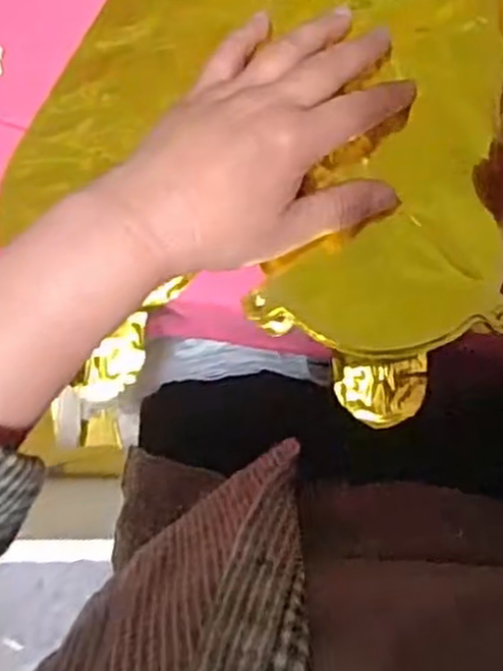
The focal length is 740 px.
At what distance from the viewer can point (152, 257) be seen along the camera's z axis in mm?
303

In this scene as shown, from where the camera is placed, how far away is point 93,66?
0.365 meters

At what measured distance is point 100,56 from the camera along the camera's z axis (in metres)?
0.367

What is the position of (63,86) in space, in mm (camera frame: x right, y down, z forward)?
(-92, -124, 361)

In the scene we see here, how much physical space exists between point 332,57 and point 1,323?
0.187 m

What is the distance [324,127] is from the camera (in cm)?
32.0

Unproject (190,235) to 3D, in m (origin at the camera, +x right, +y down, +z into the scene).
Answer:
(-0.024, -0.042, 0.307)

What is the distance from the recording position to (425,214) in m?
0.363

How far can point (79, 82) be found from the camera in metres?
0.362

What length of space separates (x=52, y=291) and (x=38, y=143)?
3.90 inches

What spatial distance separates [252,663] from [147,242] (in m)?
0.151

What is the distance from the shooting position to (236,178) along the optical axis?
307mm

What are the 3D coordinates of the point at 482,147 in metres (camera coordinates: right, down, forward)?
(0.117, -0.096, 0.357)

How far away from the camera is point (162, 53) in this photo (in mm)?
369

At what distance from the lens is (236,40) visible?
348 millimetres

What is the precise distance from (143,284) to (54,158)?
0.308 ft
